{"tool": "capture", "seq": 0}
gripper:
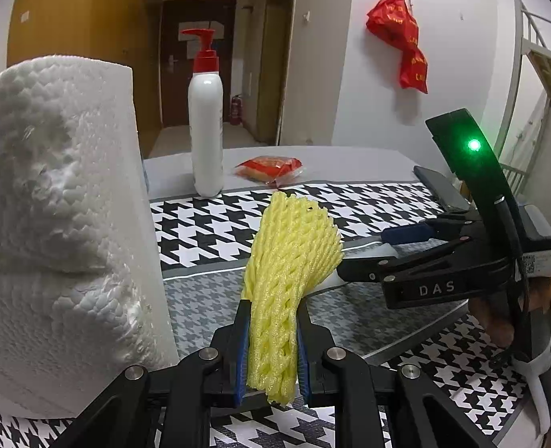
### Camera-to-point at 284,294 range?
approx. 10.5 centimetres

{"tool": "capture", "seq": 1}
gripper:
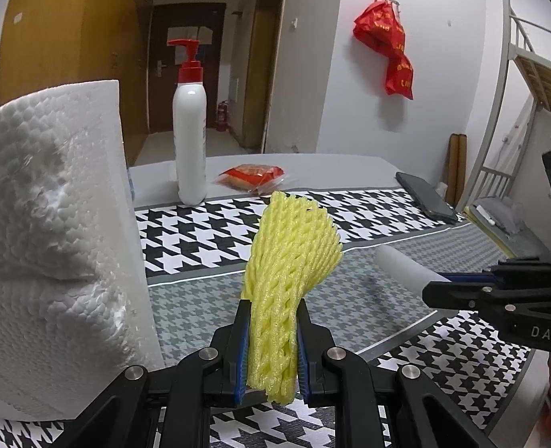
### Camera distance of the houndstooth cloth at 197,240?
approx. 23.9 centimetres

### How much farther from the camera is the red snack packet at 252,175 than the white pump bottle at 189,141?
approx. 8.4 centimetres

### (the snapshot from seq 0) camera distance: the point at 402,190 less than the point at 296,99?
yes

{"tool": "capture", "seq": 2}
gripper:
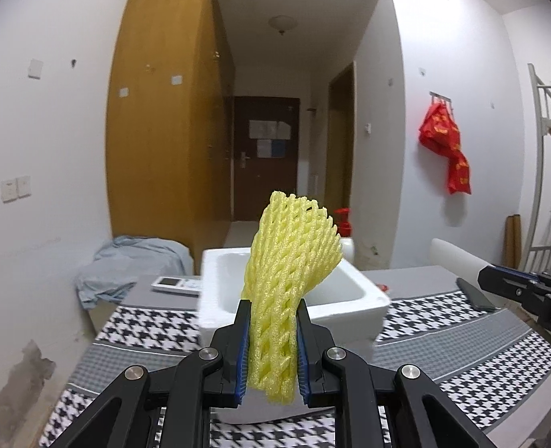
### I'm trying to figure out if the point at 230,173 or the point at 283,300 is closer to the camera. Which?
the point at 283,300

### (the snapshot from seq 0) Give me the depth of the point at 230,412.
approx. 10.9 centimetres

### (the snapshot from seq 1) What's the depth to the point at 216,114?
approx. 338.5 centimetres

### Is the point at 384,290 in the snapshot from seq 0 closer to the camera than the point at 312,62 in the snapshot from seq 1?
yes

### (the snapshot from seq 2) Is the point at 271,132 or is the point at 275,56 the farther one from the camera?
the point at 271,132

